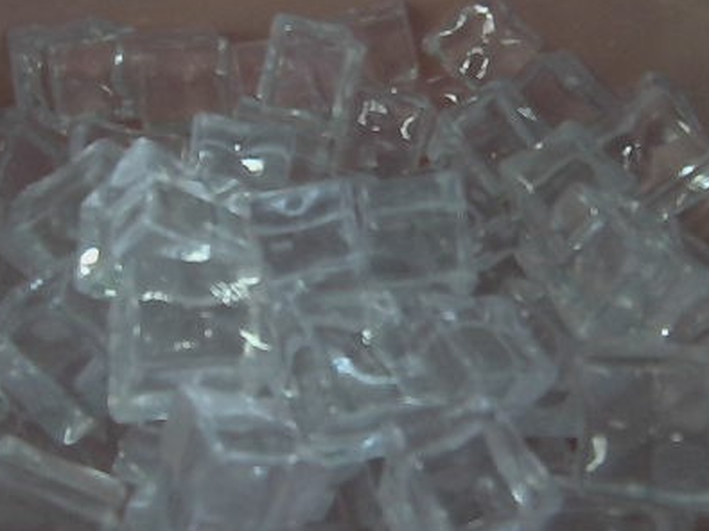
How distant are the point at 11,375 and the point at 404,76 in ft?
0.441

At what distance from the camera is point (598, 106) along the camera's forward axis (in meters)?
0.230

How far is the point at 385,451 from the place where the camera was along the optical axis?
14.7 centimetres

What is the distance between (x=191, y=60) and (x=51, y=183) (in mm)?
57

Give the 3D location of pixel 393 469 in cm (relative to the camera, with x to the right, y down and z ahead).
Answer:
(0.7, 3.5, 14.6)

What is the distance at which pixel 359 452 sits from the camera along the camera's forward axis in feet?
0.480

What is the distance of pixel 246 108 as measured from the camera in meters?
0.220

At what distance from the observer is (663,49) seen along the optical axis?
9.11 inches

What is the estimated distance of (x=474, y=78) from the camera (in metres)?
0.238

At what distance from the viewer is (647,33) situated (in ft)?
0.762

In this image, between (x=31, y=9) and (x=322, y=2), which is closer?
(x=31, y=9)

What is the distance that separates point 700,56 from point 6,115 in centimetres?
18.5

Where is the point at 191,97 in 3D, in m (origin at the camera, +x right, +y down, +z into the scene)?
(-0.045, -0.046, 0.227)

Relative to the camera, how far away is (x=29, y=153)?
209mm

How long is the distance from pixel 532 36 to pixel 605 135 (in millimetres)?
36

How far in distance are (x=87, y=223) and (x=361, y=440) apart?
3.07 inches

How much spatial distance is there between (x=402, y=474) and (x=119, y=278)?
0.220 ft

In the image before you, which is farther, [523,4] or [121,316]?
[523,4]

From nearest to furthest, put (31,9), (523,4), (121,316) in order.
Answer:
(121,316)
(31,9)
(523,4)

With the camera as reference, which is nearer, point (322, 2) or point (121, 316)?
point (121, 316)

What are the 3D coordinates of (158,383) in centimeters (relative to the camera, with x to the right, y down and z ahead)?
(-3.6, 2.1, 15.2)

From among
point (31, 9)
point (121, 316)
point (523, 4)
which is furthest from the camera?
point (523, 4)

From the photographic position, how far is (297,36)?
0.226m
